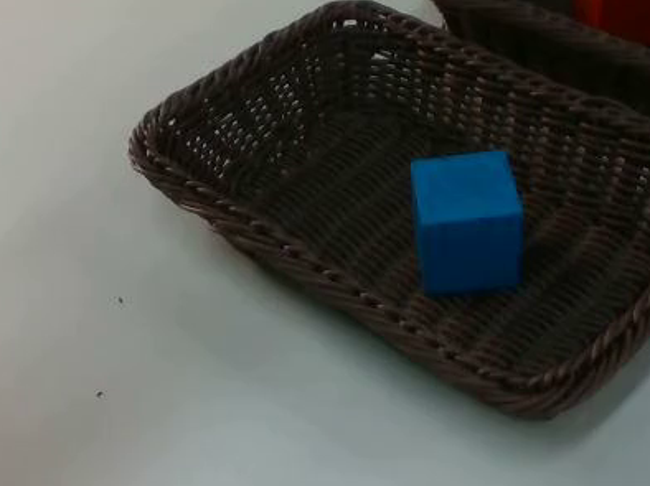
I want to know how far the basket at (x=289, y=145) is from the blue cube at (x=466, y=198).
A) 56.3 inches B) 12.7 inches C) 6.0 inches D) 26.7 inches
C
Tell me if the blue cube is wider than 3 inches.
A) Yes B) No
B
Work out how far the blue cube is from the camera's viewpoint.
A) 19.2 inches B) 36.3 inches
A
